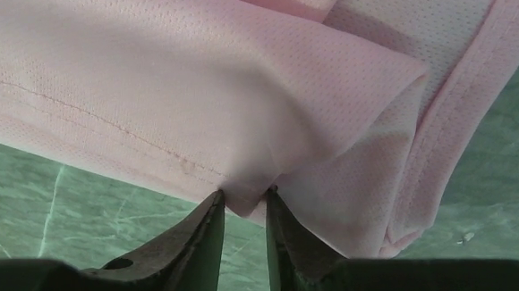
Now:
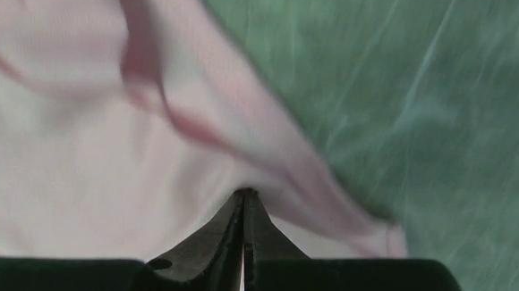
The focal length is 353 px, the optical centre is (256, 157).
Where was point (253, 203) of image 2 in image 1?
on the gripper
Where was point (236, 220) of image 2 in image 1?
on the gripper
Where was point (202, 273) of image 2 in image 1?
on the gripper
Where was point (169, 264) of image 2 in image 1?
on the gripper
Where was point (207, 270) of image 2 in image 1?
on the gripper
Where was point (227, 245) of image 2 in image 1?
on the gripper
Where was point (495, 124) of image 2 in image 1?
out of view
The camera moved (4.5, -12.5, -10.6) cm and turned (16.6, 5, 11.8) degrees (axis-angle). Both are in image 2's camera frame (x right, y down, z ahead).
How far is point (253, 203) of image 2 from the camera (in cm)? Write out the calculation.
In image 1: it moves with the camera, so can't triangulate
Depth ≈ 12.7 cm
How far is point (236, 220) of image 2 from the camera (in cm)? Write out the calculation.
In image 1: it moves with the camera, so can't triangulate
Depth ≈ 11.0 cm
